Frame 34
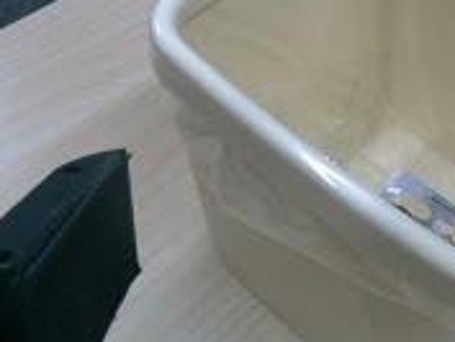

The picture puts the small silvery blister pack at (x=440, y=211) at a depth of 24.0 centimeters.
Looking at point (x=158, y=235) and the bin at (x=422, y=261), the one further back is point (x=158, y=235).
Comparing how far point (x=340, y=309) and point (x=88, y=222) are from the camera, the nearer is point (x=88, y=222).
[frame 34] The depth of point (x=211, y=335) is 28.4 centimeters.
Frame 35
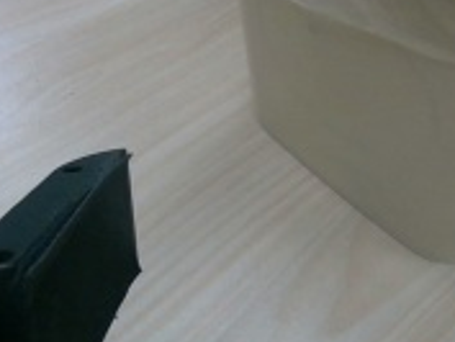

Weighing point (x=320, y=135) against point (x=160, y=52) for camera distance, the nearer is point (x=320, y=135).
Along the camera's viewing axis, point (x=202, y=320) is 22.7 centimeters out.
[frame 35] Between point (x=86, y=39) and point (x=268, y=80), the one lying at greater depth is point (x=86, y=39).
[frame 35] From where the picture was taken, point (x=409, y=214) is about 21.8 centimeters away.
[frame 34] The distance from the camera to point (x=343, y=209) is 15.2 centimeters.
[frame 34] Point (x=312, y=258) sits 19.7 centimeters from the camera.
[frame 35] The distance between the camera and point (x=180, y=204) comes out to 26.1 centimeters.
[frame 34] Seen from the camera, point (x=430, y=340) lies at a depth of 18.5 centimeters.
